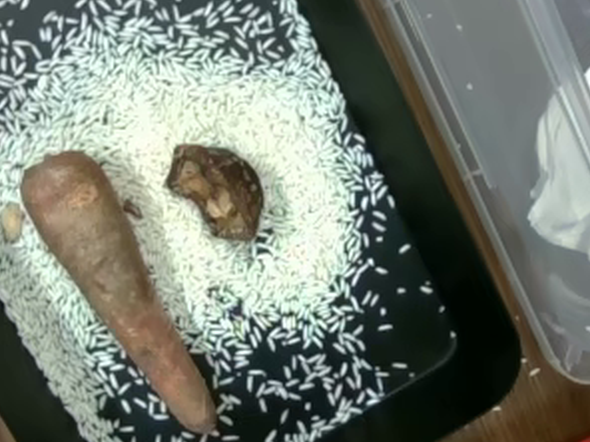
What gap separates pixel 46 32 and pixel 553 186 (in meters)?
0.207

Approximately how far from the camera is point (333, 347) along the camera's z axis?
0.287 m

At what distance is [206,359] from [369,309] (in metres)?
0.075

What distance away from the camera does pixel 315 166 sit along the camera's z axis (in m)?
0.283

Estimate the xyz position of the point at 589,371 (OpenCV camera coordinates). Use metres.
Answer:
(0.143, 0.073, 0.307)

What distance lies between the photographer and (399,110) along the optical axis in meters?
0.260

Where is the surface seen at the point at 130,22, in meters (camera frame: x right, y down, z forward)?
(-0.068, -0.081, 0.270)

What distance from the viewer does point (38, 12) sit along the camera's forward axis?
0.867 feet

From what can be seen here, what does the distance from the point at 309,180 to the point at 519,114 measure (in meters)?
0.091

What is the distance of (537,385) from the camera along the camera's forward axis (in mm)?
307

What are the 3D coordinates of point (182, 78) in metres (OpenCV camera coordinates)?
(-0.047, -0.059, 0.273)

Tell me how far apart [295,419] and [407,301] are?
0.073m

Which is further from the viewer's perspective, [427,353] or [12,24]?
[427,353]

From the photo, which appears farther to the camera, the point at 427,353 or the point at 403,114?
the point at 427,353

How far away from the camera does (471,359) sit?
11.29 inches

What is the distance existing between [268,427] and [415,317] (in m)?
0.082

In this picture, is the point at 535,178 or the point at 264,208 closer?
the point at 535,178

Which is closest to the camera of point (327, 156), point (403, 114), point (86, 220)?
point (86, 220)

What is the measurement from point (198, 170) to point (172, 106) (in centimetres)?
3.7

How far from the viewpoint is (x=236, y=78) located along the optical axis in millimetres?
277

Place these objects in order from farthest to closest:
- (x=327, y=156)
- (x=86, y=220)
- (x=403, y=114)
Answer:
(x=327, y=156), (x=403, y=114), (x=86, y=220)

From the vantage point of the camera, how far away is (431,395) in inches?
11.50

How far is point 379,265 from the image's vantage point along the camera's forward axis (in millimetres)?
289
